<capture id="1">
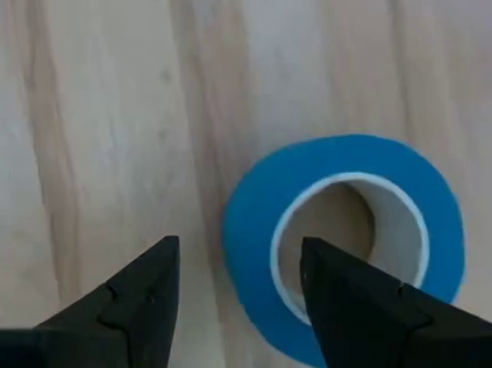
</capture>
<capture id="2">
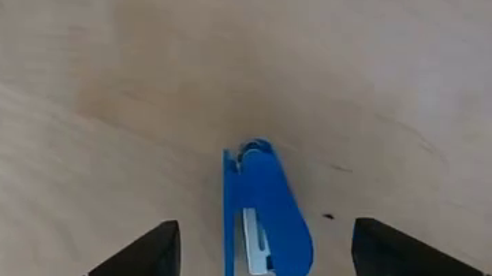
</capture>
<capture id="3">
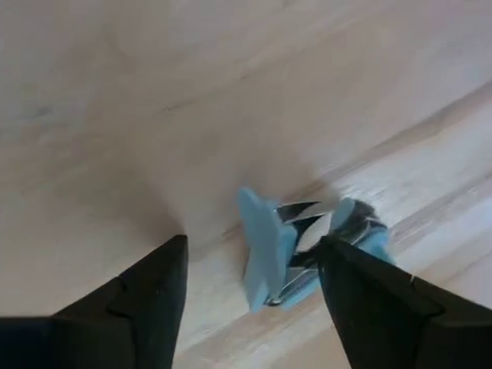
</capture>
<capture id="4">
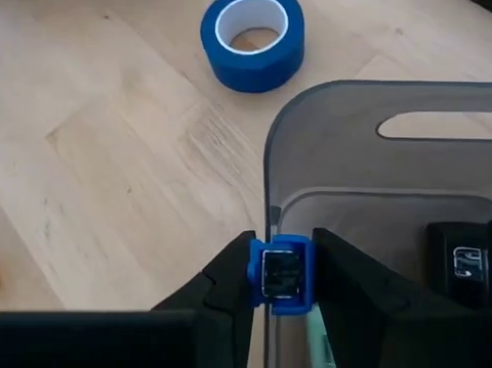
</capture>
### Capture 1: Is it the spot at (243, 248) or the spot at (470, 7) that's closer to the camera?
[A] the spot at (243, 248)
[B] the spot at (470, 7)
A

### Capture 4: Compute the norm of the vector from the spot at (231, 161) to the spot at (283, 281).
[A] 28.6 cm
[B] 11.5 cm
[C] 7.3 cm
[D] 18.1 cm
B

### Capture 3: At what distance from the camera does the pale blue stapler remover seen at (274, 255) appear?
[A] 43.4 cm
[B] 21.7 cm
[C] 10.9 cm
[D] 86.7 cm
C

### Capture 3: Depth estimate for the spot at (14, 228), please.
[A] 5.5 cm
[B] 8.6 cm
B

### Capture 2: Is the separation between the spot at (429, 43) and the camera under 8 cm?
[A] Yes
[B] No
B

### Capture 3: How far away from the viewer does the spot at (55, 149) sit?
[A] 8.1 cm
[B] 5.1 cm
A

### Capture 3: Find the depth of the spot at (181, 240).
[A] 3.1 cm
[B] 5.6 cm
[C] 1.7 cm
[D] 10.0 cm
D

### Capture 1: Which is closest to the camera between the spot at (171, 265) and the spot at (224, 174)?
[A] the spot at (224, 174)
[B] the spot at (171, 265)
B

